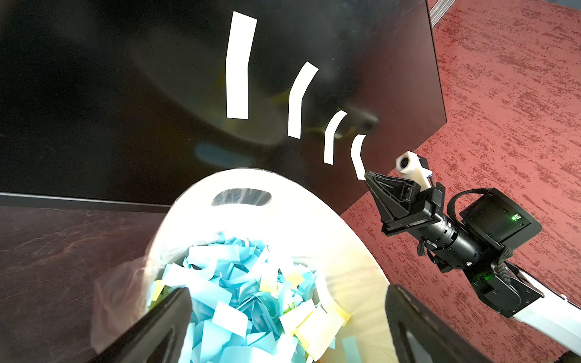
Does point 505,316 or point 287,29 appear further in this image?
point 505,316

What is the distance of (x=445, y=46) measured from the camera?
0.740 m

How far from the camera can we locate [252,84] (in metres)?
0.196

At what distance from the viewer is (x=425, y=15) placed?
0.756ft

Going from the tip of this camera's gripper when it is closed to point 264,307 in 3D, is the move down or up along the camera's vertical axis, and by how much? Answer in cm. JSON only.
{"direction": "down", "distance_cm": 7.4}

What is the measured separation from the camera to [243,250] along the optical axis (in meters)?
0.273

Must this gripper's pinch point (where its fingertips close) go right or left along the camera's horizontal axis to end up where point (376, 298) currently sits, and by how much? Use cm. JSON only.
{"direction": "right", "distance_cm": 11.0}

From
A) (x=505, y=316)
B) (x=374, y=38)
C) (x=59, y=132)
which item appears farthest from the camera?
(x=505, y=316)

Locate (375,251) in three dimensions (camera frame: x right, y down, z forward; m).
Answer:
(0.355, 0.276, 0.836)

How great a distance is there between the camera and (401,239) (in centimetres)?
77.4

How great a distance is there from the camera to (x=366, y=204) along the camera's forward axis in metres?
0.880

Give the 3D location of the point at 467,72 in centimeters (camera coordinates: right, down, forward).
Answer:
(60.9, -34.4, 69.1)

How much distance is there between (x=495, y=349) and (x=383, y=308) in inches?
26.36

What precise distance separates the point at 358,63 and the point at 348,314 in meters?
0.297

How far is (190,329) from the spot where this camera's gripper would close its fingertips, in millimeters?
156

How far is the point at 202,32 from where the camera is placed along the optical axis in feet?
0.494

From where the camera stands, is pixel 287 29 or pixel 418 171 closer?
pixel 287 29

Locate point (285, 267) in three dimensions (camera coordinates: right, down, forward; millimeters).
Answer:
(-4, 110, 275)

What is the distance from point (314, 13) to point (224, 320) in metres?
0.264

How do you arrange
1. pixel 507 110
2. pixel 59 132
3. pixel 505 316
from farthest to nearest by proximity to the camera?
pixel 507 110, pixel 505 316, pixel 59 132

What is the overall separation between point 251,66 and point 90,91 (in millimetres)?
120

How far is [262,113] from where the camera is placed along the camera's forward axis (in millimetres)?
224

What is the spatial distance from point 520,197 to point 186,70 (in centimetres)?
86.6

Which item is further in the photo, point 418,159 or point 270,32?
point 418,159

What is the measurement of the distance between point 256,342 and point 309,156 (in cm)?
22.9

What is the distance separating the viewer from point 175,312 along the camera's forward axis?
83 mm

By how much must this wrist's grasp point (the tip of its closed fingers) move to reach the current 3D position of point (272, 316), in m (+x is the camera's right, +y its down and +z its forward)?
(-0.017, 0.084, 0.118)
